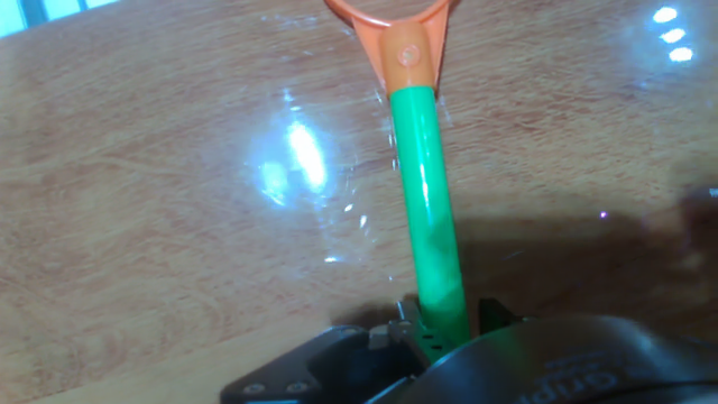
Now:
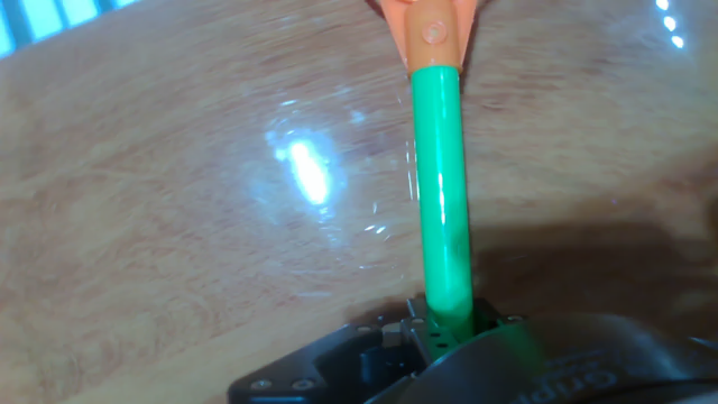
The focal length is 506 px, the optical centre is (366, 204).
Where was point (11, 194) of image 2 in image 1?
[16, 177]
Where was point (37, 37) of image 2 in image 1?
[52, 17]
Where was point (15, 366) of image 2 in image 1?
[11, 355]
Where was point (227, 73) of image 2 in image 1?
[253, 69]
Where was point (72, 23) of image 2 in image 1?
[91, 4]
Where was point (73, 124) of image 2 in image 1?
[87, 108]
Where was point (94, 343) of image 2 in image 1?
[97, 338]
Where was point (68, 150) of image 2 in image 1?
[80, 136]
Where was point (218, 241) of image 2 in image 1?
[232, 242]
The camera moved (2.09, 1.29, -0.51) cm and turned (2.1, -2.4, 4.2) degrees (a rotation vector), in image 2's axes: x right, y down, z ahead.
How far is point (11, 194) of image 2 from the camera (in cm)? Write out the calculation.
Same point in image 1: (16, 177)
Lens distortion: small
With the camera's turn undone = (16, 177) rotated by (-2.1, 2.4, -4.2) degrees = (46, 220)
Disparity in x = 46 − 11 = 35 px
Pixels from centre = 46 − 366 = -320 px
Depth = (focal length × move right − pixels from centre × move ahead) / disparity = (506 × 2.09 − (-320) × (-0.51)) / 35 = (1057.54 − 163.2) / 35 = 894.34 / 35 = 25.6 cm
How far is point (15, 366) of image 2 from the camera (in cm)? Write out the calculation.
Same point in image 1: (11, 355)
Lens distortion: small
With the camera's turn undone = (11, 355) rotated by (-2.1, 2.4, -4.2) degrees = (50, 396)
Disparity in x = 50 − 15 = 35 px
Pixels from centre = 50 − 366 = -316 px
Depth = (focal length × move right − pixels from centre × move ahead) / disparity = (506 × 2.09 − (-316) × (-0.51)) / 35 = (1057.54 − 161.16) / 35 = 896.38 / 35 = 25.6 cm
